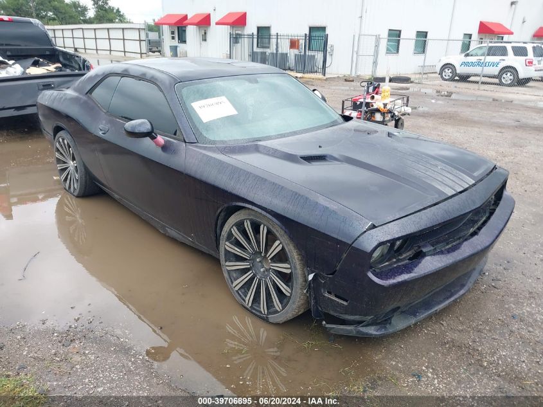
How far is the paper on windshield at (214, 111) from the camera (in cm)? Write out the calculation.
Endpoints: (191, 104), (237, 113)
True span: about 36.9 cm
Apparent span = sqrt((237 - 191)^2 + (113 - 104)^2) = 47 px
Focal length: about 420 px
Distance from the camera = focal length * true span / apparent span = 420 * 36.9 / 47 = 329.7 cm
